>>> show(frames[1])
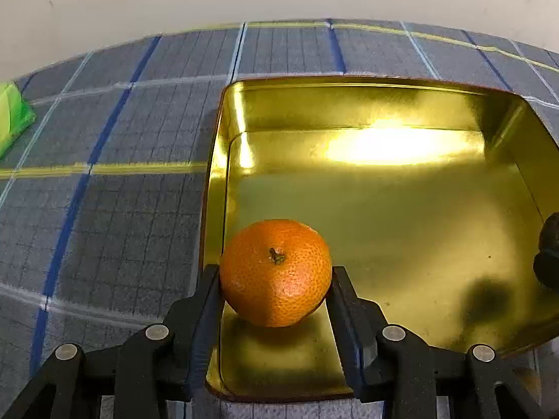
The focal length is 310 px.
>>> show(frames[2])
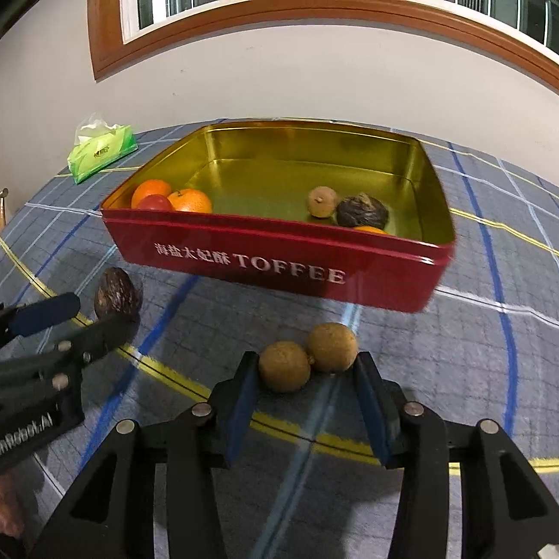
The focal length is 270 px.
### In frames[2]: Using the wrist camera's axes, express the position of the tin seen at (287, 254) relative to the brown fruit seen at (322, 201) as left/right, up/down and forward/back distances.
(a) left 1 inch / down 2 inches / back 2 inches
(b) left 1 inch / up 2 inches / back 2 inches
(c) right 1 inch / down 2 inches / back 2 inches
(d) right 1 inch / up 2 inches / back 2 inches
(a) left 1 inch / down 2 inches / back 2 inches

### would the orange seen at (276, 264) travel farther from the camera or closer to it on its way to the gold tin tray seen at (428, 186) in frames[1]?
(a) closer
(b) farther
(b) farther

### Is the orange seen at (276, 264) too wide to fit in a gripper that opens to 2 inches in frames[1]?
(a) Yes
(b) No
(b) No

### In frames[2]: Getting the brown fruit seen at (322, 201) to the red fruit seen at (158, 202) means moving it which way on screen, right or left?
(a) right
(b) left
(b) left

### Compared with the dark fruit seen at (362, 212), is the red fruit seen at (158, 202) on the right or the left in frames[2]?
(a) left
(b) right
(a) left

